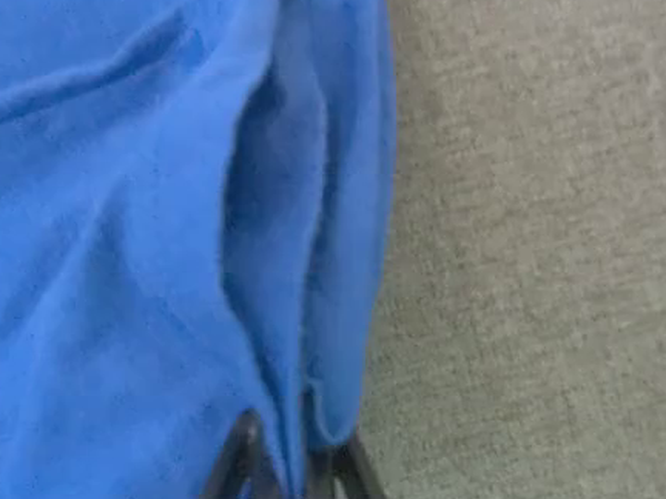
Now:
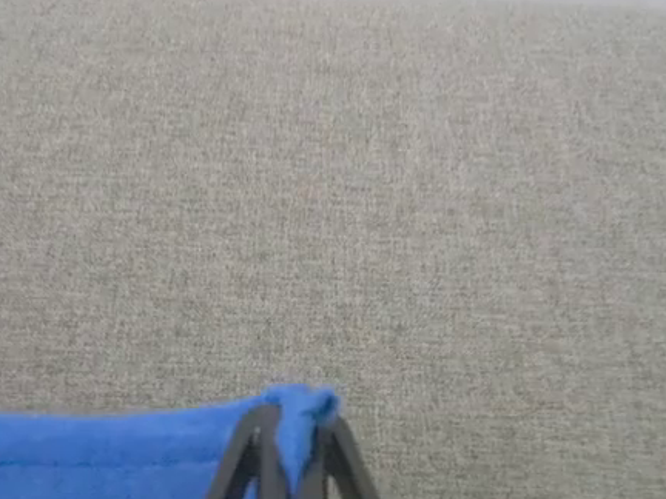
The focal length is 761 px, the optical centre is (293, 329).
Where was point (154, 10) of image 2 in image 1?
out of view
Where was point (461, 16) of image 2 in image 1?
out of view
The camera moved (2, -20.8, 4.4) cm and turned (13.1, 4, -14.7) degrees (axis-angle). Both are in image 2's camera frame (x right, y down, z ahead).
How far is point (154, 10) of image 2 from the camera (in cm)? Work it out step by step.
In image 1: out of view, so can't triangulate
Estimated depth ≈ 27.4 cm
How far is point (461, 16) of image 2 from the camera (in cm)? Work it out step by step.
In image 1: out of view, so can't triangulate
Estimated depth ≈ 28.2 cm
